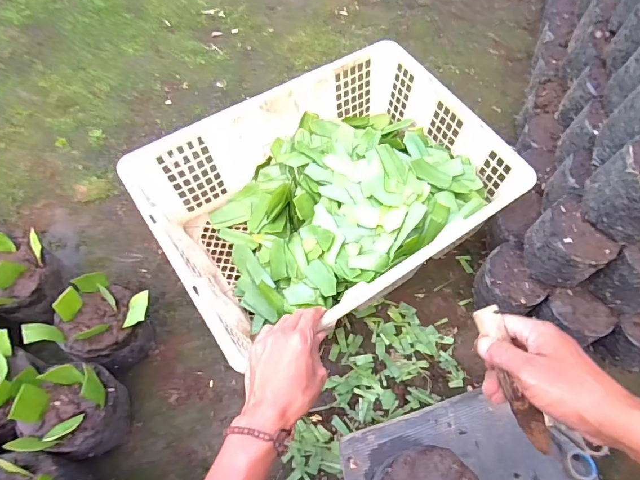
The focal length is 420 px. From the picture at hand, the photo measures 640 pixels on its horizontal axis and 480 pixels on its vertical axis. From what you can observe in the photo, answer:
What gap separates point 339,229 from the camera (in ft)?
2.012

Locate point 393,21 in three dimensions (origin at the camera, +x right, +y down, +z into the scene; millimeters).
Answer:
(172, -501, 939)

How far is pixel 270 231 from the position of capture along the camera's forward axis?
678 mm

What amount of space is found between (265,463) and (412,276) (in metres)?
0.385

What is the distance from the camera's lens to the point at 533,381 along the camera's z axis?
12.17 inches

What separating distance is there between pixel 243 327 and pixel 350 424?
0.200 metres

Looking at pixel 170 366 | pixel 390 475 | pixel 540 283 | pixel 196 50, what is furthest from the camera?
pixel 196 50

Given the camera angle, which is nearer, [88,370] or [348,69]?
[88,370]

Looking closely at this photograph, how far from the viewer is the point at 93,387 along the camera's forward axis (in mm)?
489

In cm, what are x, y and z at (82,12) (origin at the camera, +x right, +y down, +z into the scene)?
(-52.8, -51.3, 100.1)

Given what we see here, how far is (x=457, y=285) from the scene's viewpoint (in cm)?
65.6

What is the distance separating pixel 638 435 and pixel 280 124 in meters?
0.599

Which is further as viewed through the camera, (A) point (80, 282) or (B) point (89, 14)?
(B) point (89, 14)

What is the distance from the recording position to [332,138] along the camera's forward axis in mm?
692

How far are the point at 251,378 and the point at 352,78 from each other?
19.93 inches

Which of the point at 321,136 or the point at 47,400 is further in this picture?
the point at 321,136

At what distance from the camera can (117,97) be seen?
2.875ft

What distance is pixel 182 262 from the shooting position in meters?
0.523

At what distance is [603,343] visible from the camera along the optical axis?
0.569 meters

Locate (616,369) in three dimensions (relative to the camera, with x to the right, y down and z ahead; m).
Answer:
(0.439, 0.193, 0.572)

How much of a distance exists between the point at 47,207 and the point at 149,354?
12.93 inches

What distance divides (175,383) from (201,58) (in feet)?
2.185

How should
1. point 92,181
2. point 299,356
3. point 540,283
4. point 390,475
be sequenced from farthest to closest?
point 92,181, point 540,283, point 299,356, point 390,475
